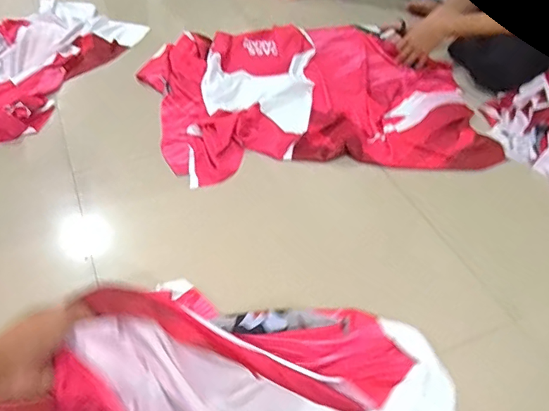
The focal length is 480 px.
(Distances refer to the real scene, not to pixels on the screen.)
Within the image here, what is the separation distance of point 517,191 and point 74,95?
3.295ft

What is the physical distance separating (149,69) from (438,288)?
2.846ft

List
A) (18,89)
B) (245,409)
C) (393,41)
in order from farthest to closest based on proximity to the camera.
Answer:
(393,41) → (18,89) → (245,409)

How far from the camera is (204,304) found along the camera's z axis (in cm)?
76.1

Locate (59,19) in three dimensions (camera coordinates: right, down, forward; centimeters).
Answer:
(-62.0, -53.7, 139.6)

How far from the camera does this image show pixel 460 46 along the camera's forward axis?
1.35 m

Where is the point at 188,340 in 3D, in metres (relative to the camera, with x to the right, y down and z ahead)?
(-0.108, 0.171, 0.614)

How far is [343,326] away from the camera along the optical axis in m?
0.73

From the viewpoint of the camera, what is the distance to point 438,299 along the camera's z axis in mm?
821

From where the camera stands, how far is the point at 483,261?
0.89 m

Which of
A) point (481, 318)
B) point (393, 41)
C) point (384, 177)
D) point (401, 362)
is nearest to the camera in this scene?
point (401, 362)

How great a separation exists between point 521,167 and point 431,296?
1.347 ft

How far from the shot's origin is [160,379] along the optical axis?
1.802 ft

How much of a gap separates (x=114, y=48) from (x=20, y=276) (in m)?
0.74

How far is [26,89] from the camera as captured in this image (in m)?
1.11

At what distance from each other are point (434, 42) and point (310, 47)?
332mm

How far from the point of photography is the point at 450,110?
46.56 inches

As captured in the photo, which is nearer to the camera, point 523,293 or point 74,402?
point 74,402

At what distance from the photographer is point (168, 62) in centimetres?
124.5

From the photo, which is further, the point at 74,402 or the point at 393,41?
the point at 393,41

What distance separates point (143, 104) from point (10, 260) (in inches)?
18.35

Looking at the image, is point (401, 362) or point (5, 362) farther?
point (401, 362)

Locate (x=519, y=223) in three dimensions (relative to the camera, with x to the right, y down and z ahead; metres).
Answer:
(0.482, 0.035, 0.954)
